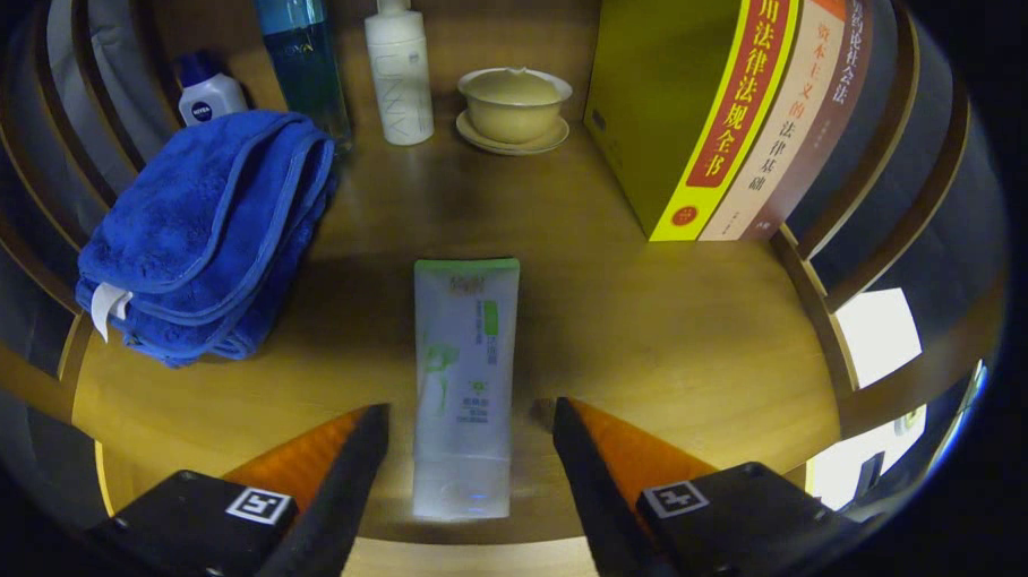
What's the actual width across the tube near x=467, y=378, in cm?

roughly 4.1cm

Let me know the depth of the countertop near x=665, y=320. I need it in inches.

Its depth is about 7.3in.

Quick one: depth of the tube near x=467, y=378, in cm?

The depth is 15.2cm.

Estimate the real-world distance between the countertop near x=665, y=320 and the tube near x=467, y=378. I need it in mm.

Roughly 116mm in a straight line.

